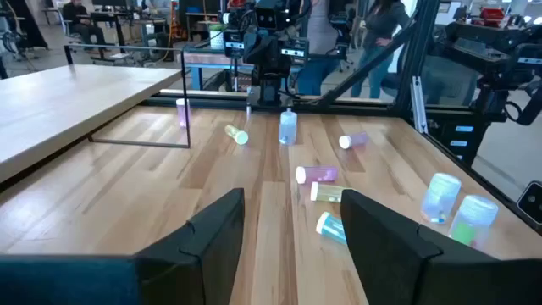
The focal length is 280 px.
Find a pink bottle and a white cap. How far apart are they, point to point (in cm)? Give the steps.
Pink bottle: pixel (309, 174), depth ~ 42.3 cm
White cap: pixel (345, 140), depth ~ 54.2 cm
Offset across the image ~ 10.4 cm
Depth offset = 54.2 - 42.3 = 11.9 cm
Straight-line distance = sqrt(offset across the image**2 + depth offset**2) = sqrt(10.4**2 + 11.9**2) = 15.8 cm
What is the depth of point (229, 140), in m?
0.561
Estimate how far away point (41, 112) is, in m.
0.255
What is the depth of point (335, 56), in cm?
53.8
